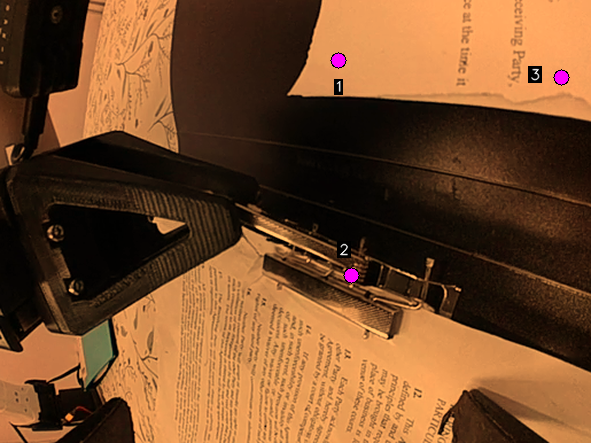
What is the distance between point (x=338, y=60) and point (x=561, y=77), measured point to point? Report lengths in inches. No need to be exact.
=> 3 in.
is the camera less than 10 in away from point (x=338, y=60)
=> Yes.
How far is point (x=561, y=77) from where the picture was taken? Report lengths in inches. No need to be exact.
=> 3 in.
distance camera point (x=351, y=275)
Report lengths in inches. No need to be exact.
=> 5 in.
